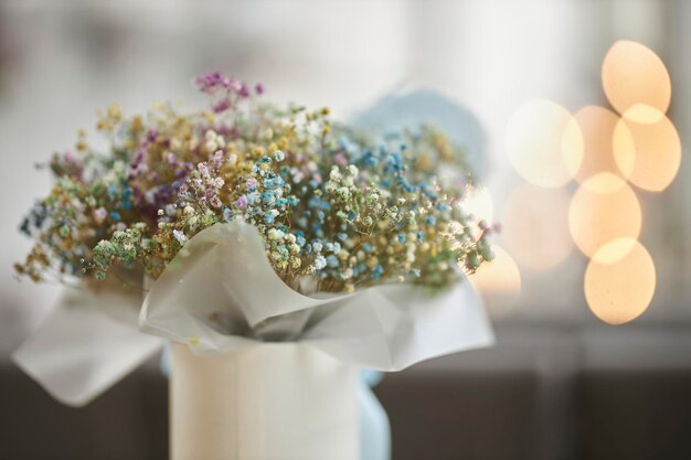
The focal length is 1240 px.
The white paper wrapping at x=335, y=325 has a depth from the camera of sixty-nine centimetres.
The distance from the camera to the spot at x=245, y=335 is seventy centimetres.
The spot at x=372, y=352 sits sixty-nine centimetres from the camera.
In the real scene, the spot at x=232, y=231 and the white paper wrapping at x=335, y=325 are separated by eleven centimetres, point to point.
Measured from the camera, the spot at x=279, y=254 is sixty-three centimetres away.
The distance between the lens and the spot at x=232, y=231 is sixty-two centimetres.
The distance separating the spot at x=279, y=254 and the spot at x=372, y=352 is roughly ten centimetres.
